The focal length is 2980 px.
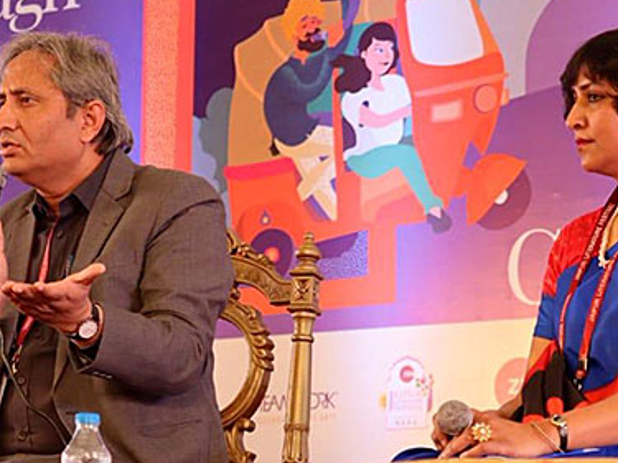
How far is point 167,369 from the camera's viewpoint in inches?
179

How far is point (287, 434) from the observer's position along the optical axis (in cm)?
577

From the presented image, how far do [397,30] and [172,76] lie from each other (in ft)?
2.75

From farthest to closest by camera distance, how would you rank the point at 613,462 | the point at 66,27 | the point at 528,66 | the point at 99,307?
1. the point at 66,27
2. the point at 528,66
3. the point at 99,307
4. the point at 613,462

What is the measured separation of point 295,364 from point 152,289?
1043 millimetres

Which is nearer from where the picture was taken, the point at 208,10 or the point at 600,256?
the point at 600,256

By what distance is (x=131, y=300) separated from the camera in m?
4.85

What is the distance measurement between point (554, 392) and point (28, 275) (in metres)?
1.05

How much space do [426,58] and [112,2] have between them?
52.3 inches

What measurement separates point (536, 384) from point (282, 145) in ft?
8.89

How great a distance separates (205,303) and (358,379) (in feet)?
7.15

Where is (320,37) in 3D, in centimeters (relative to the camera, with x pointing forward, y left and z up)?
(723, -3, 47)

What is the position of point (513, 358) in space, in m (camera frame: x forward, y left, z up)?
(6.61, -0.45, -0.28)

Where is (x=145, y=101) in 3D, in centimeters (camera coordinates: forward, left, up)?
(770, 42, 34)

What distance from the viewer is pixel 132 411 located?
4.66 meters

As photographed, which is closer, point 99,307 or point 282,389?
point 99,307

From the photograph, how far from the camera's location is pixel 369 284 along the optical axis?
22.8 feet

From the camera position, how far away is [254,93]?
737cm

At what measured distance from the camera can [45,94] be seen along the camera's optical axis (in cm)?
506

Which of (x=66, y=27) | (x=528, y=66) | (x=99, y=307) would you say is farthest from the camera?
(x=66, y=27)

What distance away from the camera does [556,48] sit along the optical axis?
21.9ft

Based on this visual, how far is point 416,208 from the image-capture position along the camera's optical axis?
6.89m
